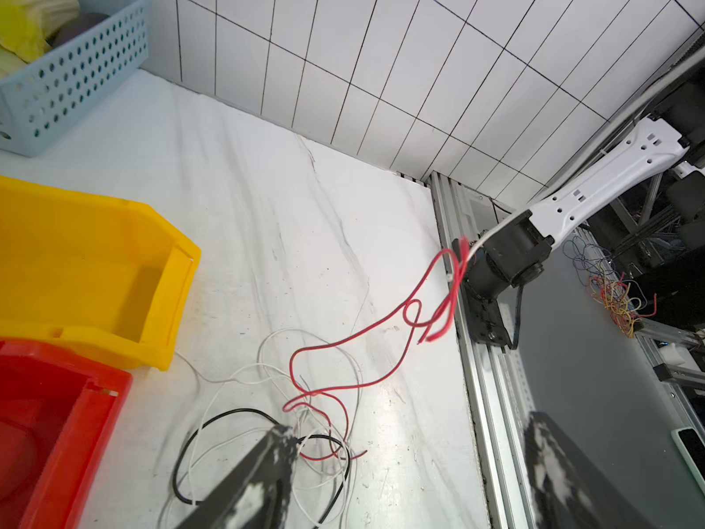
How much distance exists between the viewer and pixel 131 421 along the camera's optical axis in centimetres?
26.1

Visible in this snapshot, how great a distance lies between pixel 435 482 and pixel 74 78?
565 millimetres

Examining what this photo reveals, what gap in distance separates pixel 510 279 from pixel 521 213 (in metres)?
0.092

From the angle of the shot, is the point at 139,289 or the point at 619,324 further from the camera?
the point at 619,324

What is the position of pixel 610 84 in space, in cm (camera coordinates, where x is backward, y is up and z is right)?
(-49.9, 31.8, 48.5)

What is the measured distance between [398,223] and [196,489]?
40.9 cm

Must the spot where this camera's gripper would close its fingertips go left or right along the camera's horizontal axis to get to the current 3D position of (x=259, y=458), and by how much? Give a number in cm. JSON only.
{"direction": "left", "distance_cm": 3.7}

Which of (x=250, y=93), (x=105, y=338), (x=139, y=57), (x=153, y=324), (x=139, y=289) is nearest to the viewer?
(x=105, y=338)

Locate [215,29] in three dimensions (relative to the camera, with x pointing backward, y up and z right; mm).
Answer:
(-507, 348, -212)

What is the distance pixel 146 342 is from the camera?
25.5 centimetres

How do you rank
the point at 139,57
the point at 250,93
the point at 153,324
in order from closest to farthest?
the point at 153,324, the point at 139,57, the point at 250,93

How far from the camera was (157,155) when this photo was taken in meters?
0.414

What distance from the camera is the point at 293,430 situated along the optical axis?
293 mm

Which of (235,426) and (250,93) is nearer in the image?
(235,426)

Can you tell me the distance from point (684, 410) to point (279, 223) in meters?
0.871

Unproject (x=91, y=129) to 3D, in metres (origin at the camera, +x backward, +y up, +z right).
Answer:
(-0.400, 0.149, -0.303)

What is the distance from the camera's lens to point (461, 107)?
556mm

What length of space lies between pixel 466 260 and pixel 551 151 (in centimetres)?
35.7

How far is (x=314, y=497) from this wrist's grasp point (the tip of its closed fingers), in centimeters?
22.9

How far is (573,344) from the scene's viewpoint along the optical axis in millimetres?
511

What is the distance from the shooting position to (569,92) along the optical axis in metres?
0.516

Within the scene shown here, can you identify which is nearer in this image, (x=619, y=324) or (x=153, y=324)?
(x=153, y=324)

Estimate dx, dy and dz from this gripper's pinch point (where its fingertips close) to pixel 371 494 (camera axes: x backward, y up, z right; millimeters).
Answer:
(-189, -155, 7)

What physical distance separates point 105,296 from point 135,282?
0.95 inches

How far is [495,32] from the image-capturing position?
0.465 m

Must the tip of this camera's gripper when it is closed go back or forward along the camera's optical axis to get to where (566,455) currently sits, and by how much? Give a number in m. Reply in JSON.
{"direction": "back", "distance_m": 0.026}

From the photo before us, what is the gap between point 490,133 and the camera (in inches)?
23.10
